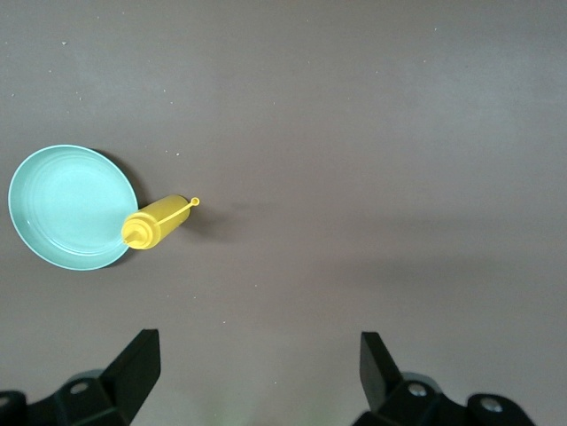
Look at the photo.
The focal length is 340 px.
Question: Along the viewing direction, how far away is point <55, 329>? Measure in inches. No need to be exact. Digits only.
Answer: 24

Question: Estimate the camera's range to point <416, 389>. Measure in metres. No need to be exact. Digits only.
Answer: 0.10

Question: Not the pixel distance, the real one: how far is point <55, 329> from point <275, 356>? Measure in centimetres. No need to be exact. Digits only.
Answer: 39

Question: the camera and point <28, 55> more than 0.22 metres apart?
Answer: Yes.

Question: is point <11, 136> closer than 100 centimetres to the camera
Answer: Yes.

